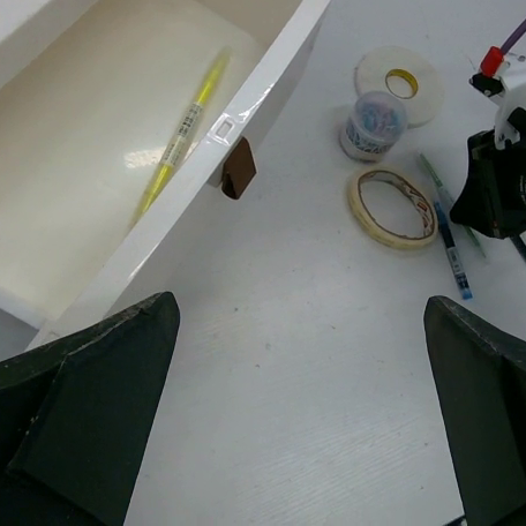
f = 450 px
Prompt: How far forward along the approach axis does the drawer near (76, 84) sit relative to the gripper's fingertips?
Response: 17 centimetres

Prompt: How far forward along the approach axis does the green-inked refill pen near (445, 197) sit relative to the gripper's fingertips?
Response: 29 centimetres

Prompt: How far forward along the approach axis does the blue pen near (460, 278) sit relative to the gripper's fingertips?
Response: 21 centimetres

